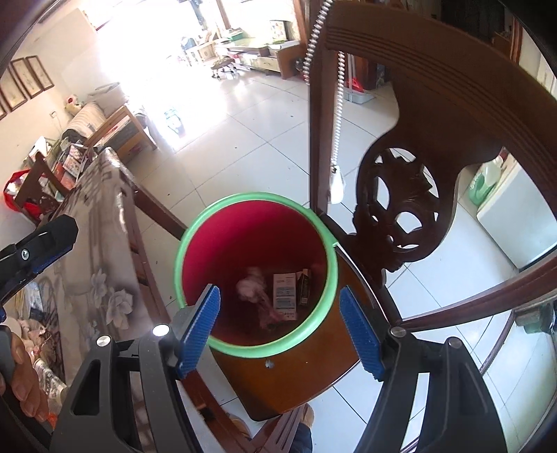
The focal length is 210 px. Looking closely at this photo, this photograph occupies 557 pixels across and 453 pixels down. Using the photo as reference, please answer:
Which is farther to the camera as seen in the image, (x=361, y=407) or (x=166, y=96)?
(x=166, y=96)

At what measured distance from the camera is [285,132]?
1.438m

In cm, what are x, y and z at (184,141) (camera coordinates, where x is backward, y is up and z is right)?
(-169.6, 85.7, -86.8)

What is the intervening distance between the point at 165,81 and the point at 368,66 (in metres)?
3.876

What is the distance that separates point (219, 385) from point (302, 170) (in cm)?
124.1

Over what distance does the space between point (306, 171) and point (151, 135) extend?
1901 mm

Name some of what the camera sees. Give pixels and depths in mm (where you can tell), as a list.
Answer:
- floral cloth (101, 251): 270 mm
- dark small box (304, 285): 467 mm
- coiled white cable (339, 115)
- white carton (284, 296): 464 mm
- crumpled pinkish wrapper (252, 282): 461 mm

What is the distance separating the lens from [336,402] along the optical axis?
0.672 m

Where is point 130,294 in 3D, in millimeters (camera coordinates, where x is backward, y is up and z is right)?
(-243, -85, -212)

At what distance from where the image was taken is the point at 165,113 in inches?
73.47

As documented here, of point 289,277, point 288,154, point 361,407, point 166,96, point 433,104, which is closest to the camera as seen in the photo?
point 433,104

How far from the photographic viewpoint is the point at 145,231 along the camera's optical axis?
1293 millimetres

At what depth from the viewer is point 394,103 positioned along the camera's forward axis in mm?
1413

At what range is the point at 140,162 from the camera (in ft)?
5.708

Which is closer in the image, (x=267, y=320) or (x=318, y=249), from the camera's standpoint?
(x=318, y=249)

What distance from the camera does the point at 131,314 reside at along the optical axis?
0.221 m

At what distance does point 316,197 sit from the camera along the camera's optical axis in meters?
0.455

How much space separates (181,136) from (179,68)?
135.05 inches
